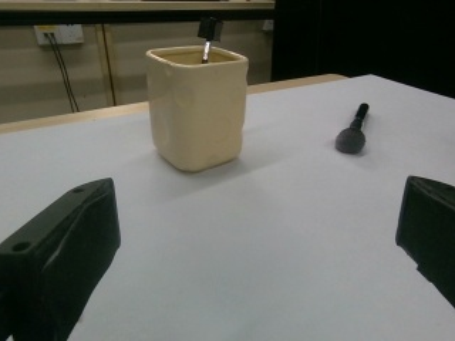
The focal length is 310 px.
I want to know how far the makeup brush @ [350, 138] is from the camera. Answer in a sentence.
The z-distance from the camera to the makeup brush @ [350, 138] is 362 millimetres.
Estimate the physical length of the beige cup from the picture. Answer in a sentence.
The longest visible dimension of the beige cup is 136 millimetres.
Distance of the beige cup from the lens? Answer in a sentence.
The camera is separated from the beige cup by 267 millimetres.
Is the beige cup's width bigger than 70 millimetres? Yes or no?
Yes
